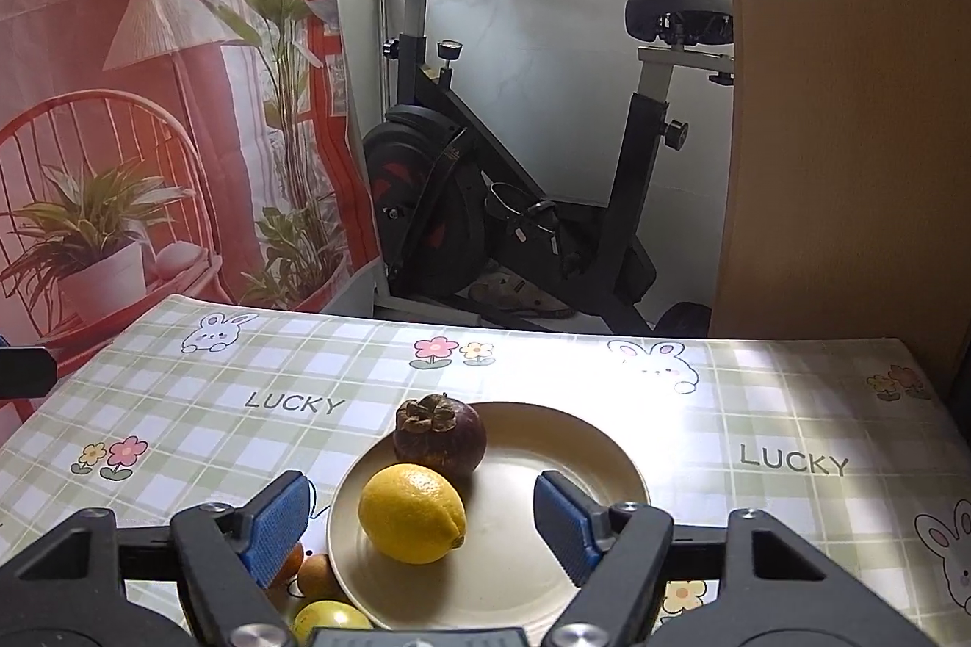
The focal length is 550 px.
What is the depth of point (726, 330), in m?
0.56
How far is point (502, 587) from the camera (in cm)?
28.1
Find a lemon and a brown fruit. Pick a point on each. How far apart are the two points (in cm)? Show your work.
Lemon: pixel (412, 515), depth: about 28.0 cm
Brown fruit: pixel (318, 582), depth: about 28.2 cm
Offset in the image plane: about 6.7 cm
Depth offset = 28.2 - 28.0 = 0.2 cm
Total distance = sqrt(offset in the image plane^2 + depth offset^2) = sqrt(6.7^2 + 0.2^2) = 6.7 cm
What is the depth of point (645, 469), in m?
0.34
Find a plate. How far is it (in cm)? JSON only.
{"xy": [502, 579], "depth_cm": 28.5}
